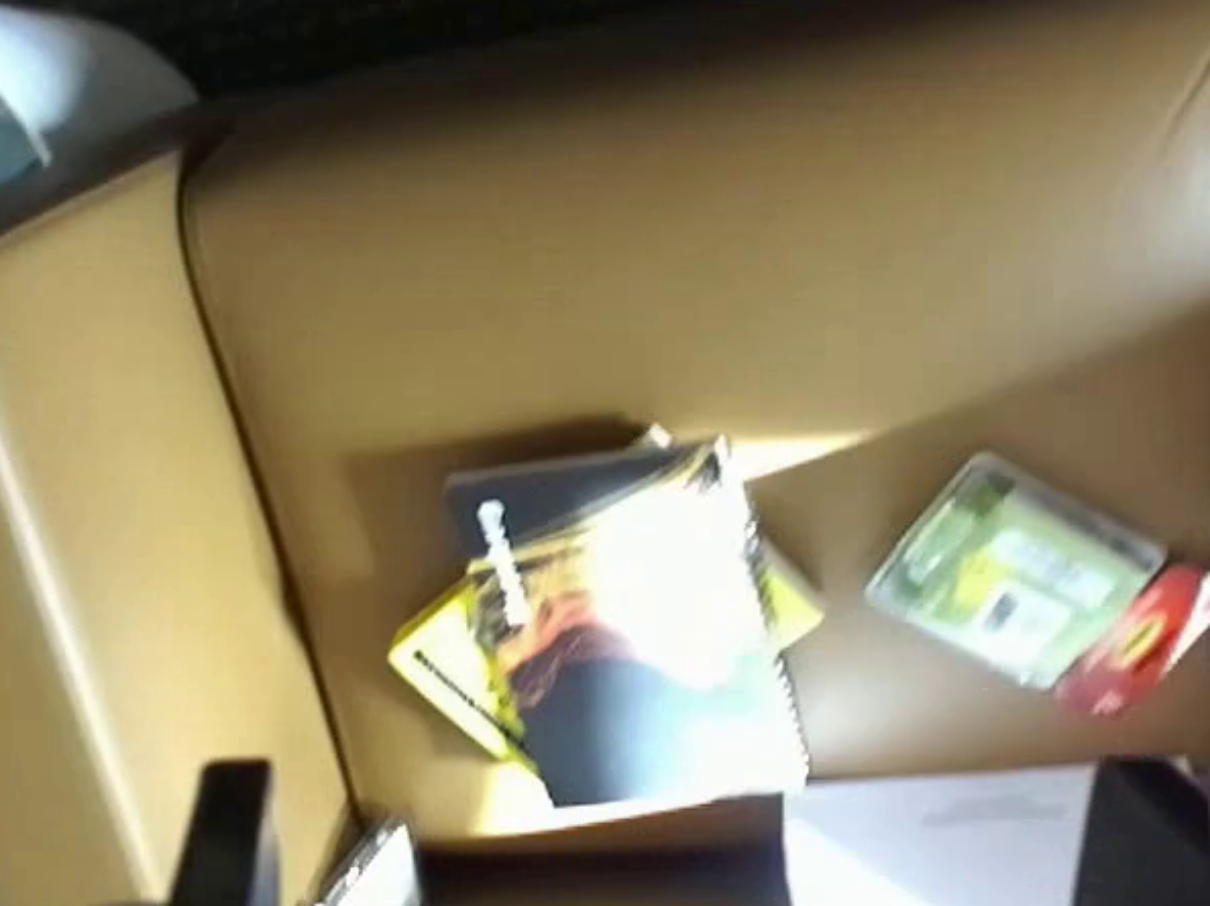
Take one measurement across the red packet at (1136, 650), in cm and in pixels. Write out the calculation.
Real size ≈ 9.6 cm
Endpoints: (1084, 710), (1208, 570)
Size in pixels = √((1208 − 1084)² + (710 − 570)²) = 187 px
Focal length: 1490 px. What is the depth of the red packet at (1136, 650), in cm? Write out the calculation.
Distance from the camera = focal length × real size / size in pixels = 1490 × 9.6 / 187 = 76.5 cm
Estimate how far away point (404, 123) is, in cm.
81.3
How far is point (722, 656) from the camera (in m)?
0.810
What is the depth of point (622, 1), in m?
1.097
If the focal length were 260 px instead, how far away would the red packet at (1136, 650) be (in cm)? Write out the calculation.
Distance from the camera = focal length × real size / size in pixels = 260 × 9.6 / 187 = 13.3 cm
